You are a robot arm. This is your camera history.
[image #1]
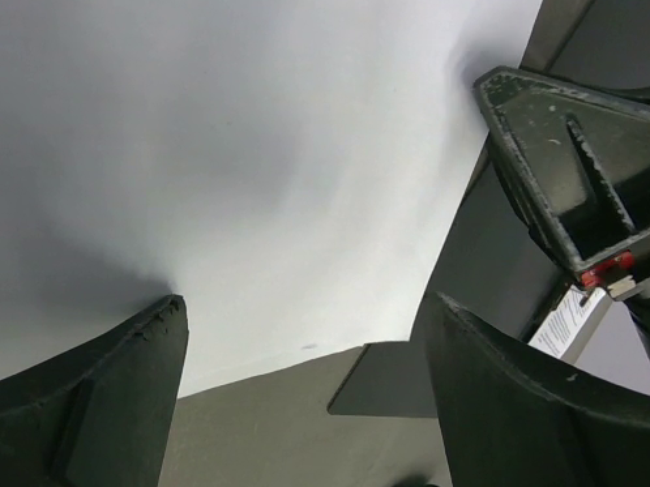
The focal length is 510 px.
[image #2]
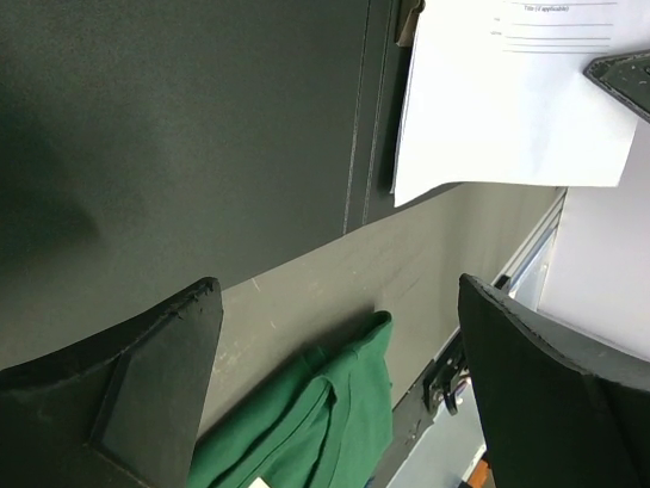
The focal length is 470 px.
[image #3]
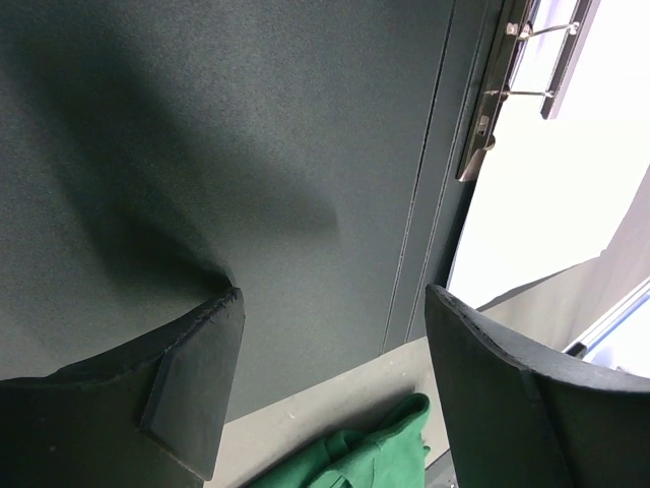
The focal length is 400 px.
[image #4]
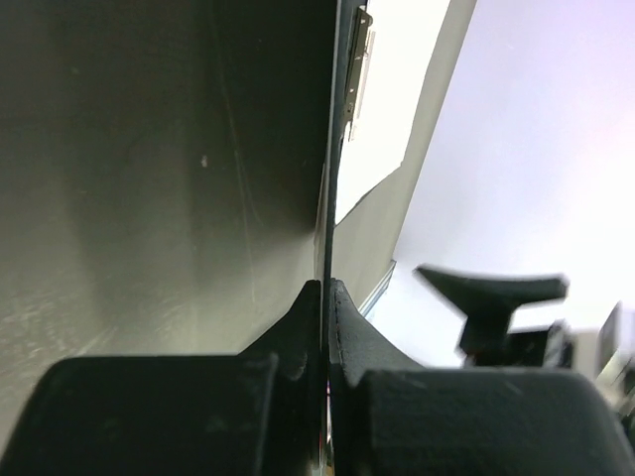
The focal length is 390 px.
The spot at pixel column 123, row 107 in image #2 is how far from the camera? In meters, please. 0.147
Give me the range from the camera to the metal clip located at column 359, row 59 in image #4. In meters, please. 0.289
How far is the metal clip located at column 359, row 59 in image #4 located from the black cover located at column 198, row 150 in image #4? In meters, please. 0.159
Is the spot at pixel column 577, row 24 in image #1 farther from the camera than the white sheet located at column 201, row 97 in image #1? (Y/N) Y
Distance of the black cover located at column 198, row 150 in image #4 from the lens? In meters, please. 0.193
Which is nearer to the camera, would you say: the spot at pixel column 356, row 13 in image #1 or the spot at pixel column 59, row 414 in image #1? spot at pixel column 59, row 414 in image #1
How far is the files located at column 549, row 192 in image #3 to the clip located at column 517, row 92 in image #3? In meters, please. 0.095
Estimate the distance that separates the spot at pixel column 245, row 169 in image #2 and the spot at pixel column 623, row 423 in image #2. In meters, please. 0.163
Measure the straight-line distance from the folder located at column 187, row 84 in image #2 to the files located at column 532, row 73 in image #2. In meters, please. 0.254
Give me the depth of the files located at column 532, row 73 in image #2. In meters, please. 0.315
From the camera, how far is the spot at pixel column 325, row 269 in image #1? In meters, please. 0.196
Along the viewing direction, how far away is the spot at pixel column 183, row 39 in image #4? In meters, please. 0.158
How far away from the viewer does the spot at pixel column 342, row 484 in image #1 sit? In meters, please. 0.328
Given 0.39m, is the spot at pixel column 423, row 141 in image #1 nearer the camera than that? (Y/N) Y
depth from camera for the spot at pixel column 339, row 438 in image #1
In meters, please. 0.288
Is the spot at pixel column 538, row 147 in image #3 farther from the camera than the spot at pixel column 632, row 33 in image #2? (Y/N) N
